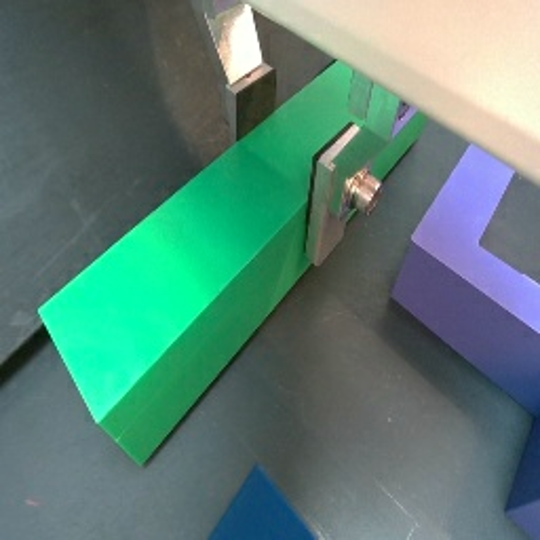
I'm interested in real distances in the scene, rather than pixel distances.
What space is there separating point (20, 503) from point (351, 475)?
116mm

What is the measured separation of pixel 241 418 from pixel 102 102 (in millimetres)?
120

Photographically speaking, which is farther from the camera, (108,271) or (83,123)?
(83,123)

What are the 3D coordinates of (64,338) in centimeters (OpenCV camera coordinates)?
(-6.6, 1.6, 10.8)

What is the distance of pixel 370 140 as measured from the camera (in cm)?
12.0

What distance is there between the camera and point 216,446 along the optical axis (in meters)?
0.122

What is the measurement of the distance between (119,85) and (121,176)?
0.032m

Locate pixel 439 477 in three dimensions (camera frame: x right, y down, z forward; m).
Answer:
(0.062, 0.054, 0.115)

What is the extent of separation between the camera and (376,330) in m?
0.143

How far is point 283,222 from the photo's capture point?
13.2 cm

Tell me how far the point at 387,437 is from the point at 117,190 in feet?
0.453

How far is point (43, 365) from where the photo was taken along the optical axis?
13.7 centimetres

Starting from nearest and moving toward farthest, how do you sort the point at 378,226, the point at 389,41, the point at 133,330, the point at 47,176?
the point at 389,41
the point at 133,330
the point at 47,176
the point at 378,226

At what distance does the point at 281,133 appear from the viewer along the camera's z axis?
15.6cm

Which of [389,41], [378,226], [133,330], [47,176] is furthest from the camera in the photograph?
[378,226]

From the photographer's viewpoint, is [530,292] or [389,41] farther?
[530,292]

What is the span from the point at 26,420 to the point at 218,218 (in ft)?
0.311

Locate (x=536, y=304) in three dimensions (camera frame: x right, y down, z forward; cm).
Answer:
(9.4, 0.8, 11.3)

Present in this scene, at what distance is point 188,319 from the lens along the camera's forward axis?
11.1cm

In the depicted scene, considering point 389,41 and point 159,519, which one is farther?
point 159,519

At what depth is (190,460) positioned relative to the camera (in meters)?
0.119

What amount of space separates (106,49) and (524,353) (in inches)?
7.58

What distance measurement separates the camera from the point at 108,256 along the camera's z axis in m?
0.123
